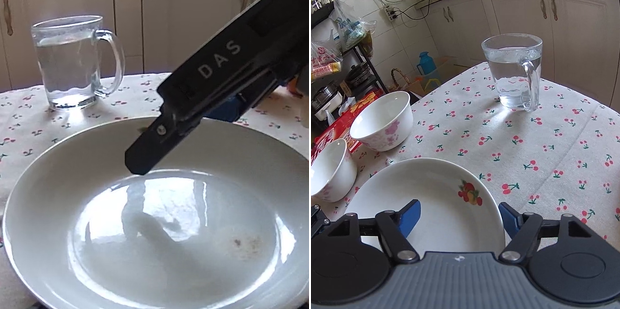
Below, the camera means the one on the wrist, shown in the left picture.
Input: Which is the closer of the two, the white plate seen at (173, 230) or the point at (290, 23)?
Output: The point at (290, 23).
Input: Is the point at (87, 33) nearer than 20 centimetres to the camera or not? True or false?
Output: False.
Input: depth of the point at (13, 110)
(in cm) Roughly is fine.
Output: 37 centimetres.
Input: Nearer to camera: the point at (39, 50), or the point at (67, 246)?
Output: The point at (67, 246).
Input: Find the distance between the point at (88, 86) and the camera. (in cm) Roughly is fine.
Output: 36 centimetres.
Input: I need to know if the point at (163, 57) is closer than 50 centimetres to the camera. True or false?
Output: False.
Input: How far is it from the white plate seen at (173, 230) over to the point at (87, 33)? (in cm) Roughly is fine.
Output: 24 centimetres.
Input: How far is the point at (290, 23) away from the point at (88, 86)? (in cm) Roughly is fine.
Output: 27 centimetres.
